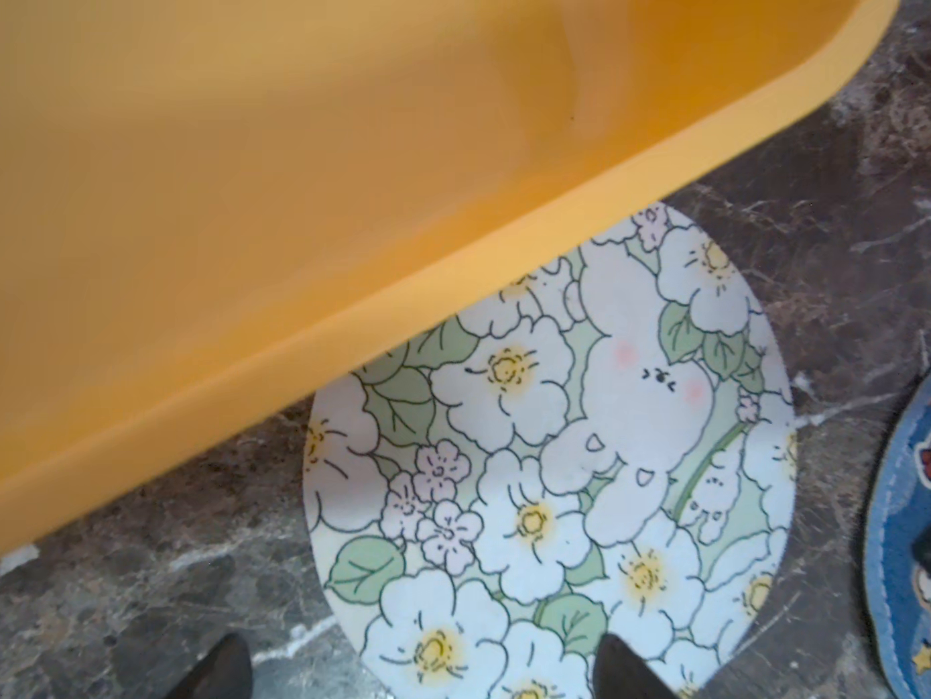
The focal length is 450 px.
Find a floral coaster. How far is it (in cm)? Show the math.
Pixel: (551, 462)
Edge pixels: (345, 631), (788, 384)
Size in pixels = √((788 − 345)² + (631 − 384)²) = 507 px
True size ≈ 17.9 cm
Depth = focal length × true size ÷ size in pixels = 450 × 17.9 ÷ 507 = 15.9 cm
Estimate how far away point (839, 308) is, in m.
0.176
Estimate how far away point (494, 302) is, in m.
0.145
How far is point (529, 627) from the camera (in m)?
0.152
